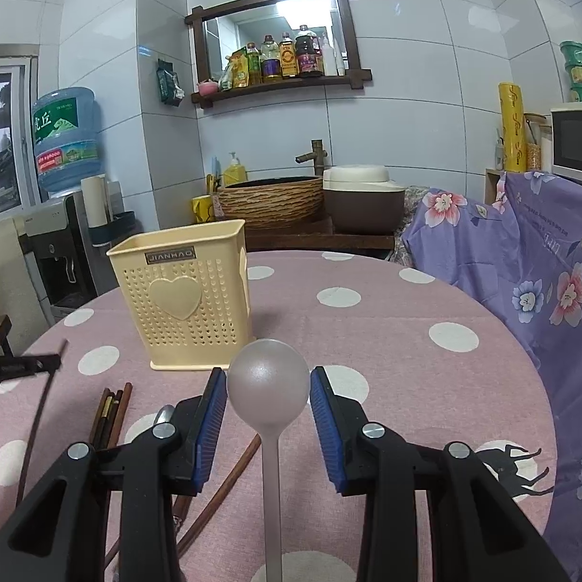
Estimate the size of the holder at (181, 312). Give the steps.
True size ≈ 16.6 cm
Edge pixels: (174, 228), (192, 369)
Apparent size = √((192 - 174)² + (369 - 228)²) = 142 px
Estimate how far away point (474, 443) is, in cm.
18.5
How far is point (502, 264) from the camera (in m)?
0.63
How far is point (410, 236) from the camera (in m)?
0.70
